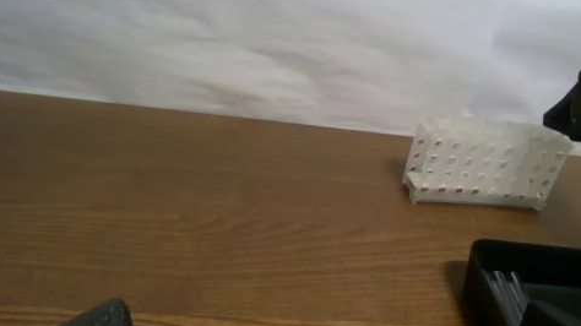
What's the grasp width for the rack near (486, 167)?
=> About 10.2 cm.
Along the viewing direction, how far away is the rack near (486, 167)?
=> About 46.8 cm.
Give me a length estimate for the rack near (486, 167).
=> About 18.5 cm.
